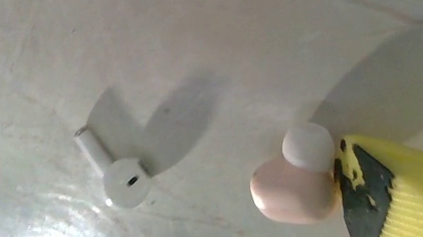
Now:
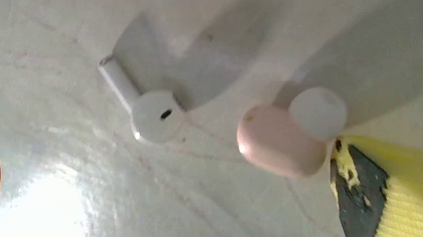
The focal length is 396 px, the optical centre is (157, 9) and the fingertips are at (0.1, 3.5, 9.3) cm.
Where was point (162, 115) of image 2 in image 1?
[129, 182]
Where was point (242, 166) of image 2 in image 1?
[204, 226]
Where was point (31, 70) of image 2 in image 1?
[17, 138]
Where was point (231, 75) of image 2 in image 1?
[187, 144]
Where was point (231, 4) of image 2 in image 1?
[181, 82]
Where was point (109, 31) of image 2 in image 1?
[82, 104]
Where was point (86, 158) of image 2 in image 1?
[70, 220]
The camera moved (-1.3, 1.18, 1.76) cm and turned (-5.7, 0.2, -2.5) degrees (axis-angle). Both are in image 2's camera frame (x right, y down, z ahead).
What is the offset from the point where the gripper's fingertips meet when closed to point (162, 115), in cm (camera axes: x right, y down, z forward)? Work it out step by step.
Same point in image 1: (129, 182)
Lens distortion: small
Corrected for the turn = (129, 182) rotated by (5.7, -0.2, 2.5) degrees = (122, 136)
Parallax in x = 122 − 162 = -40 px
Pixels from centre = 122 − 157 = -35 px
Depth = (focal length × move right − pixels from centre × move ahead) / parallax = (396 × (-1.3) − (-35) × 1.76) / (-40) = (-514.8 − (-61.6)) / (-40) = -453.2 / (-40) = 11.3 cm
Right of the camera = (x − centre x) × depth / focal length = (162 − 157) × 11.3 / 396 = 0.1 cm
Down from the camera = (y − centre y) × depth / focal length = (115 − 9) × 11.3 / 396 = 3.0 cm
From the fingertips = (right, down, depth) − fingertips = (0.1, 3.0, 11.3) − (0.1, 3.5, 9.3) = (0.0, -0.5, 2.0) cm
Between the fingers? no
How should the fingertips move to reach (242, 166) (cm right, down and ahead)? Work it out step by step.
Same point in image 1: (204, 226)
Lens distortion: small
Corrected for the turn = (204, 226) rotated by (5.7, -0.2, 2.5) degrees = (192, 179)
Parallax in x = 192 − 242 = -50 px
Pixels from centre = 192 − 157 = 35 px
Depth = (focal length × move right − pixels from centre × move ahead) / parallax = (396 × (-1.3) − 35 × 1.76) / (-50) = (-514.8 − 61.6) / (-50) = -576.4 / (-50) = 11.5 cm
Right of the camera = (x − centre x) × depth / focal length = (242 − 157) × 11.5 / 396 = 2.5 cm
Down from the camera = (y − centre y) × depth / focal length = (166 − 9) × 11.5 / 396 = 4.6 cm
From the fingertips = (right, down, depth) − fingertips = (2.5, 4.6, 11.5) − (0.1, 3.5, 9.3) = (2.4, 1.1, 2.2) cm
Between the fingers? no
